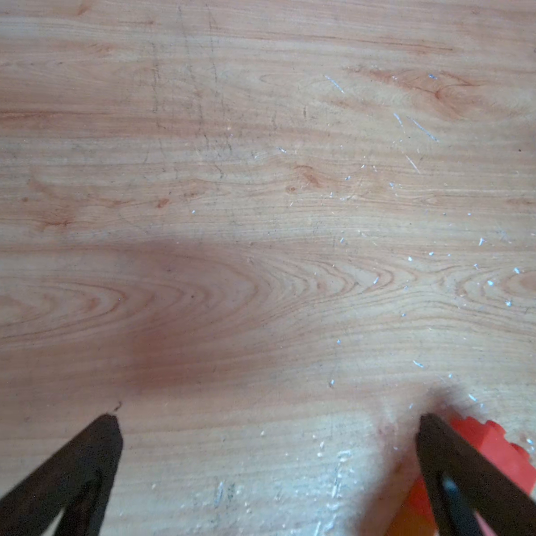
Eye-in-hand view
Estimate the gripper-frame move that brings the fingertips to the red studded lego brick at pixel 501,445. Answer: 12.6cm to the right, then 6.8cm down, then 3.9cm forward
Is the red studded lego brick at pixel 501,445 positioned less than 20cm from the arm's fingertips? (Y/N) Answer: Y
